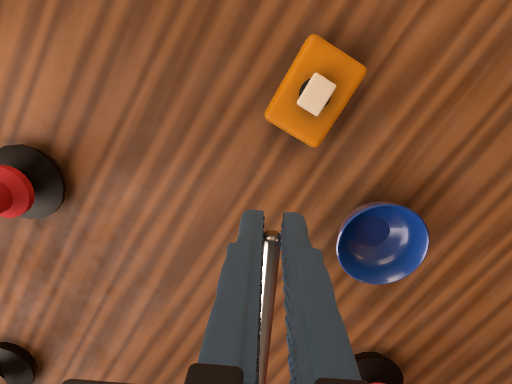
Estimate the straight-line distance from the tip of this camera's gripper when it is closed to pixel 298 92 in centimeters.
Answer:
24.5

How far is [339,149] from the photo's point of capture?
423 mm

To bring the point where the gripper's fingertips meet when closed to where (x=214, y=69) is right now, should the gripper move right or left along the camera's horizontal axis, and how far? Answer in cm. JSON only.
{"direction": "left", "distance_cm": 6.1}

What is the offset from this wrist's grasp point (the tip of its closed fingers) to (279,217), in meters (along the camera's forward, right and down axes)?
(0.293, 0.026, 0.020)

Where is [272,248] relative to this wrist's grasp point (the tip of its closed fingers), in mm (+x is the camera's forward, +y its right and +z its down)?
(-8, 0, 11)

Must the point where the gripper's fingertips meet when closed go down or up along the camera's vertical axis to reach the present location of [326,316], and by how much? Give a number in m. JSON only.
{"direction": "down", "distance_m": 0.018}

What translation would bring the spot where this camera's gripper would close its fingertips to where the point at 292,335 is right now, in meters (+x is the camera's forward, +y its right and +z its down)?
(-0.077, 0.002, 0.023)

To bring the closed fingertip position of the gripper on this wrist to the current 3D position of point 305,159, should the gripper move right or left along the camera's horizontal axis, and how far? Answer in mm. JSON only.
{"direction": "right", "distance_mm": 59}

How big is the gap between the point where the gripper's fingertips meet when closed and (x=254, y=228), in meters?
0.026

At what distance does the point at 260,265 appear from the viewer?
11.5 centimetres

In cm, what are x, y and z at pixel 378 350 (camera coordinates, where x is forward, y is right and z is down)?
(53.4, 20.9, 27.0)

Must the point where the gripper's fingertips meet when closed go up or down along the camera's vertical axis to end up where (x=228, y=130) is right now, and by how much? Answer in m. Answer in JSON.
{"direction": "up", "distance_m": 0.100}

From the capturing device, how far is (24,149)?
1.381ft

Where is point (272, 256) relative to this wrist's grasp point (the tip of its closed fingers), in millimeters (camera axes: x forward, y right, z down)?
(-6, 0, 15)

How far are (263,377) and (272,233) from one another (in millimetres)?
96

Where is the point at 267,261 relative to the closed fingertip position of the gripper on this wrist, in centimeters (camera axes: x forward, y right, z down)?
(-0.5, -0.3, 1.8)

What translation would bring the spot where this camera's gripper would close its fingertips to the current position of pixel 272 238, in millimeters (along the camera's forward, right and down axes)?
(-8, 0, 6)

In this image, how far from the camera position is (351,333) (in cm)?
52.5
